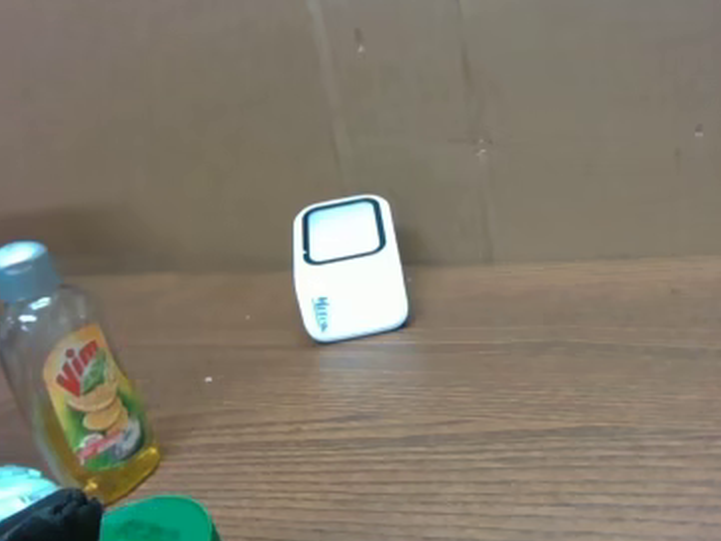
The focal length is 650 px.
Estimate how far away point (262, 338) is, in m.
0.582
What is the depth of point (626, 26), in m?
0.526
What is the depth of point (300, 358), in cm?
53.6
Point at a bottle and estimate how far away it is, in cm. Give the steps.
Pixel: (80, 408)
Endpoints: (14, 395), (111, 347)
Size in pixels = sqrt((111 - 14)^2 + (395 - 347)^2) = 108 px
Real size ≈ 6.5 cm
Depth = focal length * real size / size in pixels = 650 * 6.5 / 108 = 39.1 cm
